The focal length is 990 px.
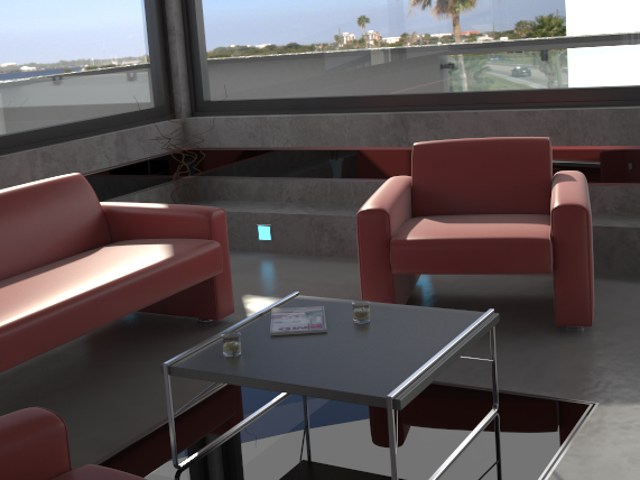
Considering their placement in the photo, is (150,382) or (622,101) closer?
(150,382)

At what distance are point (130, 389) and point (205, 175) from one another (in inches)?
134

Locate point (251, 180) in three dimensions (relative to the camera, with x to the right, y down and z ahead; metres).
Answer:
(-0.53, -0.47, 7.72)

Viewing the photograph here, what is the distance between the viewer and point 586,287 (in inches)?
201

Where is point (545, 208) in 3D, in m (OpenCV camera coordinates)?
(1.28, -0.19, 5.77)

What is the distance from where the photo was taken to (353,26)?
7.22 metres

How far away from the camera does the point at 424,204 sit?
593cm

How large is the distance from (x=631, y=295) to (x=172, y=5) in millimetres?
4110

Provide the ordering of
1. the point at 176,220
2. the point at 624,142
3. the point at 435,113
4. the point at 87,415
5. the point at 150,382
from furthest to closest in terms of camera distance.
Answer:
1. the point at 435,113
2. the point at 624,142
3. the point at 176,220
4. the point at 150,382
5. the point at 87,415

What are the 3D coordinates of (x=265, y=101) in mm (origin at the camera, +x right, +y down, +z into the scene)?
(-425, -1074, 7659)

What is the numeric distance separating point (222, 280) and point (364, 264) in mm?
843

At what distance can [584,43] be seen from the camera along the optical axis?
21.3ft

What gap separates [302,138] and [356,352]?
12.5 feet

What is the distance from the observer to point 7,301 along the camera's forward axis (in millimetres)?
4469

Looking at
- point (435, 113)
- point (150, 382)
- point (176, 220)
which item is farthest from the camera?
point (435, 113)

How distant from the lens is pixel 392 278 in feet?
17.5

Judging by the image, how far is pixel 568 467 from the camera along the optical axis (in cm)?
375

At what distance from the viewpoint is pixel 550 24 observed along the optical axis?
6.56 m

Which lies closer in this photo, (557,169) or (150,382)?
(150,382)

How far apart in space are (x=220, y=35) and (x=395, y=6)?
152 centimetres

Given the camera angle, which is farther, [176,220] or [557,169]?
[557,169]

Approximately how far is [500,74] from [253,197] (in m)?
2.14

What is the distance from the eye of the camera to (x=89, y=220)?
5.71 m
